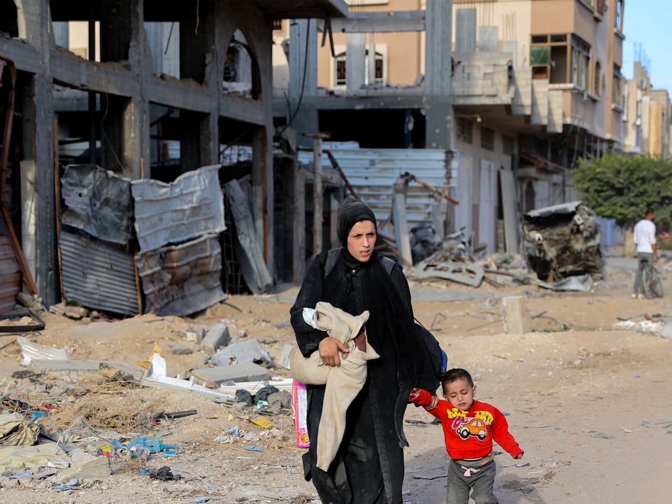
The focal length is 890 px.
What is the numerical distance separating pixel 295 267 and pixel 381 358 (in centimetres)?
1556

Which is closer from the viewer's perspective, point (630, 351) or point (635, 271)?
point (630, 351)

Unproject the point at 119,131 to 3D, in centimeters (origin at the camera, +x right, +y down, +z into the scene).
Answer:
(-334, -185, 1378)

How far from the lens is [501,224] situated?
105ft

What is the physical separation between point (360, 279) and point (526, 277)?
16.8 metres

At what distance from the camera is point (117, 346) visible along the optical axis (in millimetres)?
9748

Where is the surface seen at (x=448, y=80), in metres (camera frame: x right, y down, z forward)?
(3.17, -4.81, 25.09)

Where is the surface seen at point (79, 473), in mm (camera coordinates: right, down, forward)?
(-1538, 1333, 5384)

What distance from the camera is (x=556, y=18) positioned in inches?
1187

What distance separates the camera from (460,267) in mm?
20172

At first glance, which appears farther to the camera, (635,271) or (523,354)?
(635,271)

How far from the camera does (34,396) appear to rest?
742cm

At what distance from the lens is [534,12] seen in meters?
30.3

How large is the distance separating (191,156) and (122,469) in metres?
11.0

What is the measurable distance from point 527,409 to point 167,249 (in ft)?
22.9

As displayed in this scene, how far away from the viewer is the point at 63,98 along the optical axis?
948 inches

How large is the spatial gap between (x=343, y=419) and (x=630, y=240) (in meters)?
32.7

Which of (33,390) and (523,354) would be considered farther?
(523,354)

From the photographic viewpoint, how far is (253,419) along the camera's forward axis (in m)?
7.21

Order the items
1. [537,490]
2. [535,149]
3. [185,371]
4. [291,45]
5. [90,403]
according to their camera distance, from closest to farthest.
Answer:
[537,490] < [90,403] < [185,371] < [291,45] < [535,149]

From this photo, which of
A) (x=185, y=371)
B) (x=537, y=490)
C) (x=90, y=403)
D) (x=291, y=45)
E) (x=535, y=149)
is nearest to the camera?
(x=537, y=490)

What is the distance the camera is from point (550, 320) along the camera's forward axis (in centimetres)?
1380

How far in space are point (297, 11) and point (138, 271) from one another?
753 cm
